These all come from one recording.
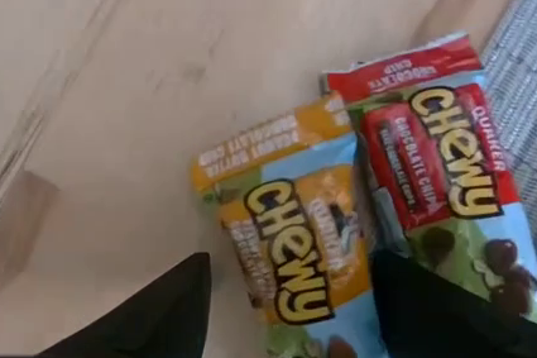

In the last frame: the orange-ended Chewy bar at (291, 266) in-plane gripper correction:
left by 0cm; up by 1cm
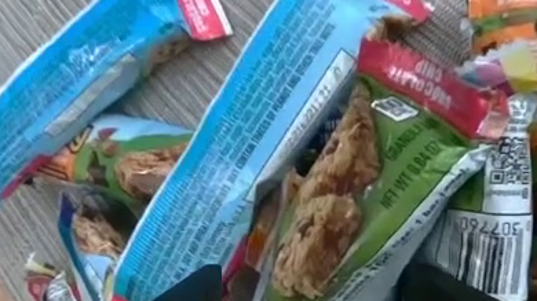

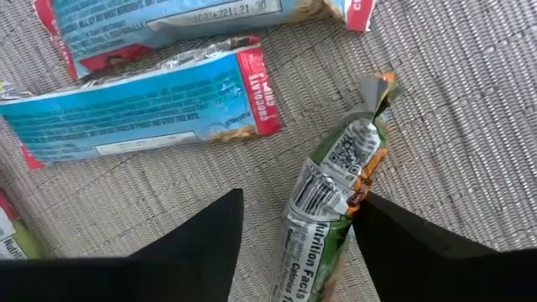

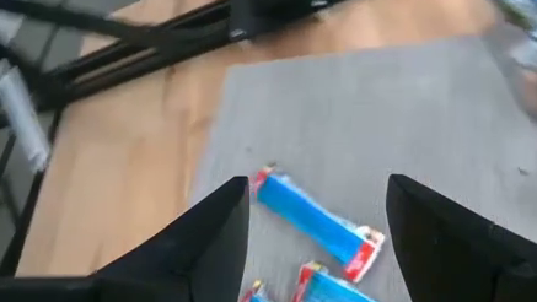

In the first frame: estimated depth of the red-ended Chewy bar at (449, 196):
9cm
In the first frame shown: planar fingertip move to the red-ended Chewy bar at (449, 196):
right by 3cm; up by 2cm
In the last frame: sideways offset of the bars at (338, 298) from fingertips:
right by 3cm
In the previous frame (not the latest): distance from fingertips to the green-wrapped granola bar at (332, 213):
3cm
